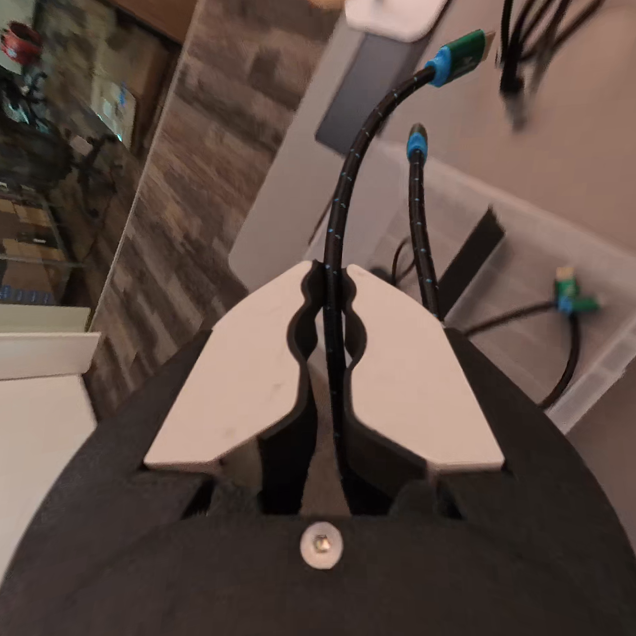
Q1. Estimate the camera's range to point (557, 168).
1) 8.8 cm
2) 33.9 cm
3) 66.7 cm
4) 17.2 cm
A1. 2

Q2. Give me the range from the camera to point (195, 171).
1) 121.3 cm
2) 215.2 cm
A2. 2

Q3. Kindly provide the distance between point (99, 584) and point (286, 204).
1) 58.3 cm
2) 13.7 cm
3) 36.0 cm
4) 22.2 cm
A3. 1

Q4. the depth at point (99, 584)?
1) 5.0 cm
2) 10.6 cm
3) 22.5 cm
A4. 1

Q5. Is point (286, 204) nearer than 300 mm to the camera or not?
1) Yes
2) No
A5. 2

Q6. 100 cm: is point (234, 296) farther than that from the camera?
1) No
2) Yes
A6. 2

